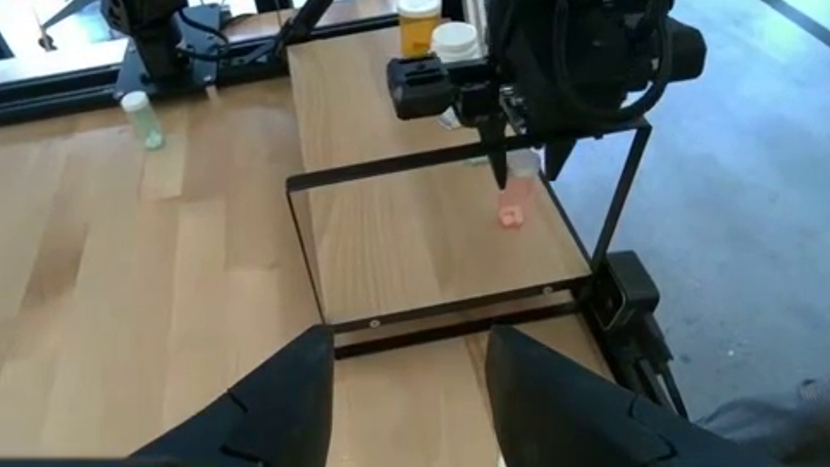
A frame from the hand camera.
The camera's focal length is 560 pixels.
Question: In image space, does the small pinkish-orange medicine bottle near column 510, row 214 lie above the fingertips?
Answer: Yes.

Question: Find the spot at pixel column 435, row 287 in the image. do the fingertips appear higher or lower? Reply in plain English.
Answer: The fingertips are lower in the image.

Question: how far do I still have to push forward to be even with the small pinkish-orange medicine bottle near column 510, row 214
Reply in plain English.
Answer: Looking down the gripper's axis, the fingertips are behind the small pinkish-orange medicine bottle near column 510, row 214 by 33.5 centimetres.

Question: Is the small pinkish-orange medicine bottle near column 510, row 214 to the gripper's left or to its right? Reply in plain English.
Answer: In this image, the small pinkish-orange medicine bottle near column 510, row 214 sits on the gripper's right.

